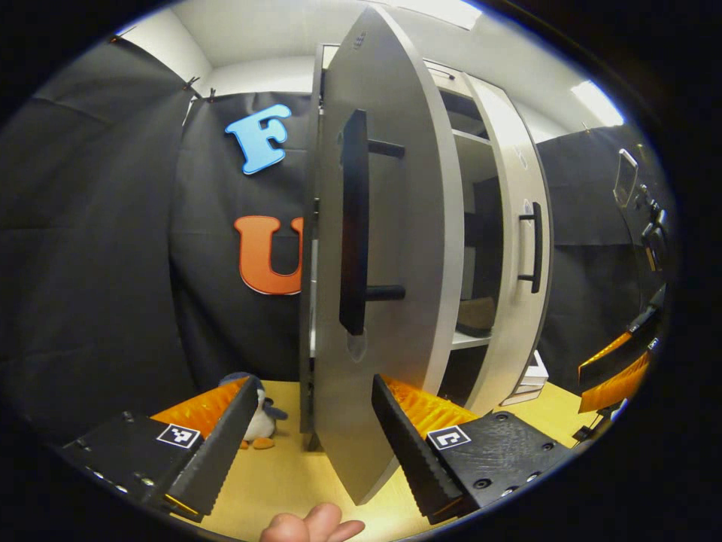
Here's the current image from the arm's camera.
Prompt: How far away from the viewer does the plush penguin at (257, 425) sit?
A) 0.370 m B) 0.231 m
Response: A

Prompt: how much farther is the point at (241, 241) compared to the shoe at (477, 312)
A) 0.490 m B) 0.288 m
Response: B

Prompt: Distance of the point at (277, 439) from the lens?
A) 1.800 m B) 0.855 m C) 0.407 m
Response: C

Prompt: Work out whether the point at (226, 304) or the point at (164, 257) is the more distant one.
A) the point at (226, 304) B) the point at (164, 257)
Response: A

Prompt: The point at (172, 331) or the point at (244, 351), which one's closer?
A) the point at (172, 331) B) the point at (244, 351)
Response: A

